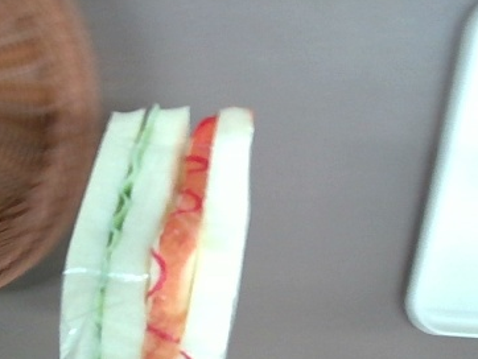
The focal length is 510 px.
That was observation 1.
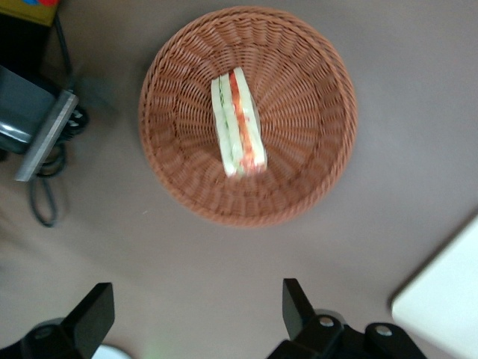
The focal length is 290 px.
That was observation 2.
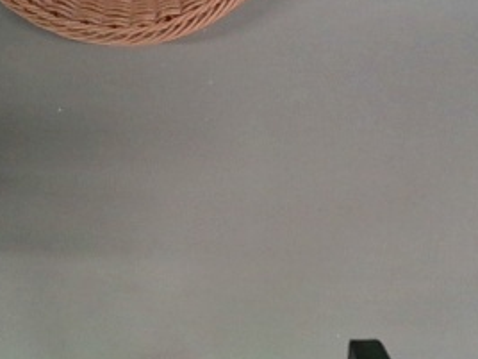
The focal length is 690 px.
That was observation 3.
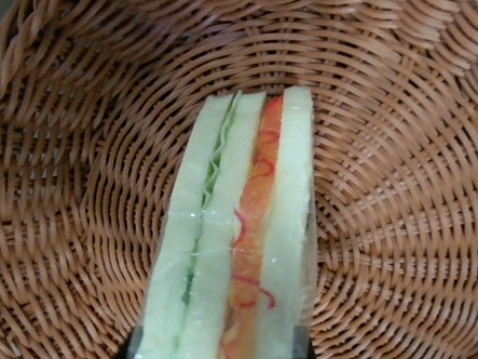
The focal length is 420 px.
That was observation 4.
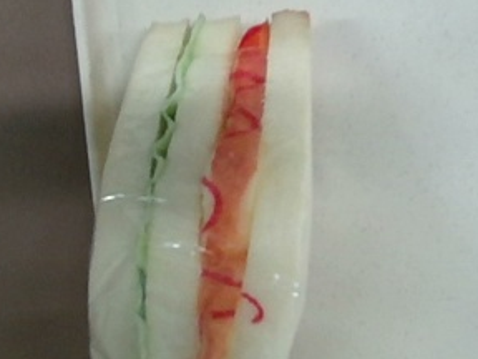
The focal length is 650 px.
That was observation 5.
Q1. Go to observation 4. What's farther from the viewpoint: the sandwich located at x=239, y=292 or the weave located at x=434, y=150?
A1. Farther: the weave

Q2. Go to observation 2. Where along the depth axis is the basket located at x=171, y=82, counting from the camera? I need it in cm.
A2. 40.5 cm or so.

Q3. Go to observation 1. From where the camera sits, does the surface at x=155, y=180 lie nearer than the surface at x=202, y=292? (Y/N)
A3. N

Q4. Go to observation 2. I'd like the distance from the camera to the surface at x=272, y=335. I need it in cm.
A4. The depth is 57.4 cm.

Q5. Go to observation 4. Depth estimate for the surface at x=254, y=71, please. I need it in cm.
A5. Approximately 19.6 cm.

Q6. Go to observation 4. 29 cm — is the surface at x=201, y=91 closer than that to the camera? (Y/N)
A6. Y

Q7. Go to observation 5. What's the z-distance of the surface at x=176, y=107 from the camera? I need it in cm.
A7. It's 16.0 cm away.

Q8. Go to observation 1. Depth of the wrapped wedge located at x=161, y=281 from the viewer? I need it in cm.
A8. It's 13.6 cm away.

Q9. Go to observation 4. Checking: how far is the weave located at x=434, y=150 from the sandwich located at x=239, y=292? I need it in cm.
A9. Straight line: 11.3 cm.

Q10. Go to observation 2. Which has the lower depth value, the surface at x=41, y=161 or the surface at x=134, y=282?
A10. Should be the surface at x=41, y=161.

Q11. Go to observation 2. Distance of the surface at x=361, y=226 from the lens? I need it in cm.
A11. Looks like 48.7 cm.

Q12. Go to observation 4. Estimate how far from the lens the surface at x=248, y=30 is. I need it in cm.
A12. It's 19.0 cm away.

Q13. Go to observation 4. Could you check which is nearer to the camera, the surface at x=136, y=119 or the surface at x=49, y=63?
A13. That's the surface at x=49, y=63.

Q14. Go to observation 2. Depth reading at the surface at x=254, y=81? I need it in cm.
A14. Approximately 41.1 cm.

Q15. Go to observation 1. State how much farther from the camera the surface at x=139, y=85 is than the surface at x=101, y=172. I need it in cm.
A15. 22.0 cm more distance.

